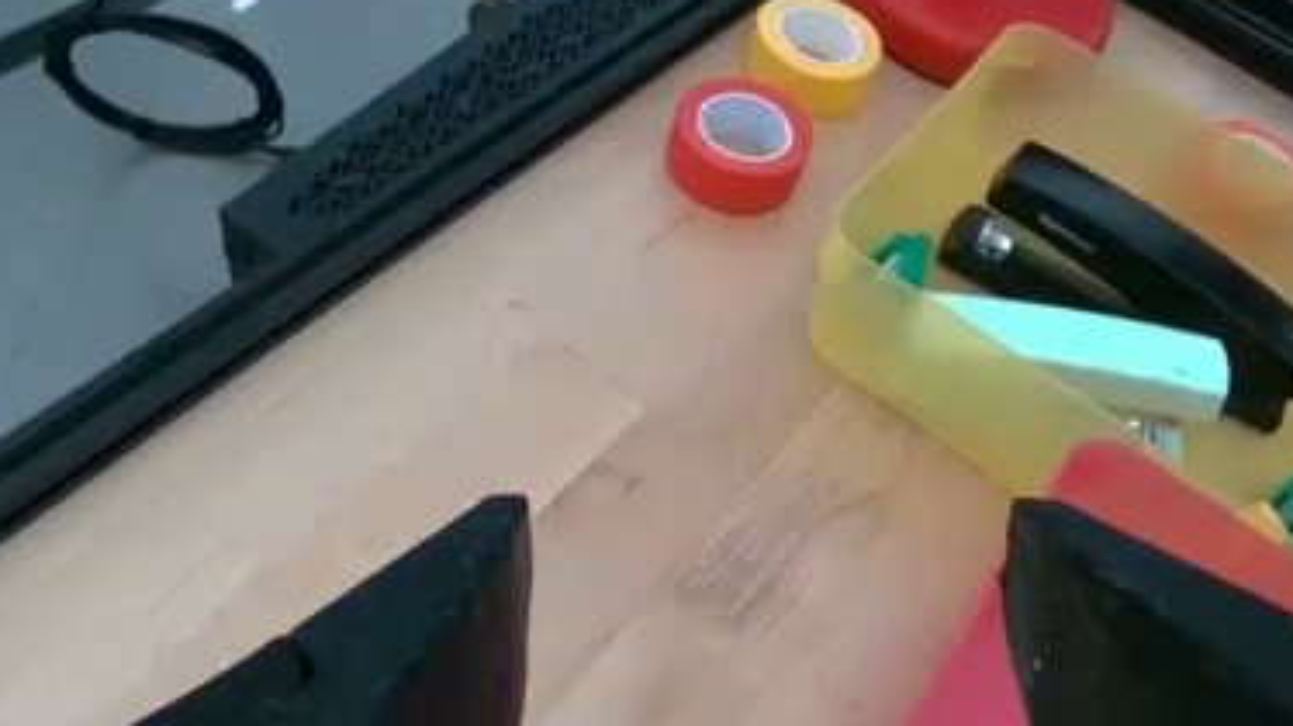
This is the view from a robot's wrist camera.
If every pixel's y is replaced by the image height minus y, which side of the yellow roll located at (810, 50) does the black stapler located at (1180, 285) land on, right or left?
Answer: Right
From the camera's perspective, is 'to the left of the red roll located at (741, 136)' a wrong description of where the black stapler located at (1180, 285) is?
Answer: Yes
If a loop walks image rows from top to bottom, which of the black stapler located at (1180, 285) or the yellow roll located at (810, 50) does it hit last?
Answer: The black stapler
